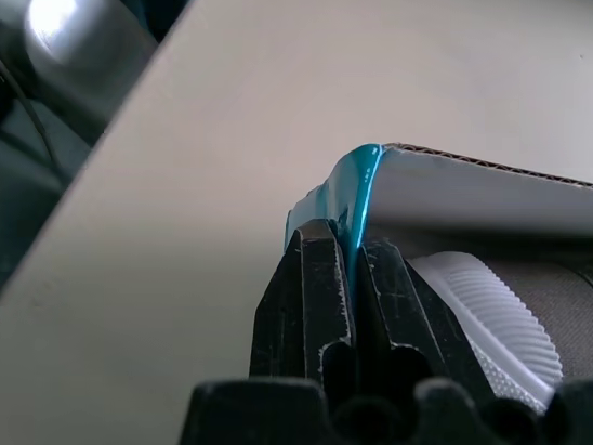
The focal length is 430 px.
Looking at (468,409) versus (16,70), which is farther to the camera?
(16,70)

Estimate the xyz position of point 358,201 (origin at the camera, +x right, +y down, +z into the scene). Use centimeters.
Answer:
(1.2, -0.4, 8.0)

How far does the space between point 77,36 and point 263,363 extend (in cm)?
33.1

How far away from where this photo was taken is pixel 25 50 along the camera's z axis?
30.5cm

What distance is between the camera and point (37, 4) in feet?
0.986

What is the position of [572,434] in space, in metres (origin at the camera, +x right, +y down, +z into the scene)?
(0.034, 0.026, 0.051)

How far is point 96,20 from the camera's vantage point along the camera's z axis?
0.317 metres

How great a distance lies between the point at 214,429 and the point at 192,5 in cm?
21.7

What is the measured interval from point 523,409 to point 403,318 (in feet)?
0.064

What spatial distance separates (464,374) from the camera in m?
0.060

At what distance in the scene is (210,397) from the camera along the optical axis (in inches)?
2.22

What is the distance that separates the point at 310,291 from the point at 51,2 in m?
0.339

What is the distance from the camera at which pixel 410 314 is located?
0.065 meters

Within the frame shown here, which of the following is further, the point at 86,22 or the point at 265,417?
the point at 86,22

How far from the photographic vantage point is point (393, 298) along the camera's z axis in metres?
0.067

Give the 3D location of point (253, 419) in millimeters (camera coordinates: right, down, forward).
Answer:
(-5, 25, 54)

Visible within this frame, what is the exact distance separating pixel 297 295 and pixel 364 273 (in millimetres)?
13

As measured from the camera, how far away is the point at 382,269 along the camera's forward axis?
0.240 feet

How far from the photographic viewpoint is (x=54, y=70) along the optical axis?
308mm
